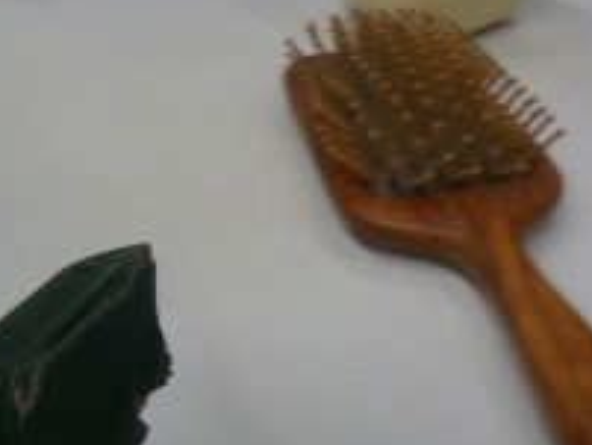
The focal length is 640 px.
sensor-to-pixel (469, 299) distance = 7.6 in
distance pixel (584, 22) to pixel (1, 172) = 12.6 in
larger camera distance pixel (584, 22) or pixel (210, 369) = Pixel (584, 22)
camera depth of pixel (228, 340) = 7.2 in
